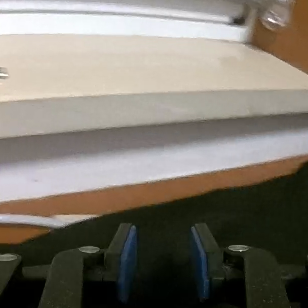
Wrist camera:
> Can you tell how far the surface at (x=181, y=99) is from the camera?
about 28.4cm
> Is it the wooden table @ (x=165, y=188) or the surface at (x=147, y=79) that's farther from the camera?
the wooden table @ (x=165, y=188)
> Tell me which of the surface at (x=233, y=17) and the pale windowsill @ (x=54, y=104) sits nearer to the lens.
the pale windowsill @ (x=54, y=104)
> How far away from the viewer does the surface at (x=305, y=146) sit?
about 48.0cm
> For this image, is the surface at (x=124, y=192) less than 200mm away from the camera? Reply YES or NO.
NO
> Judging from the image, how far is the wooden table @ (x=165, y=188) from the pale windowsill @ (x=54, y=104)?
about 16.3cm
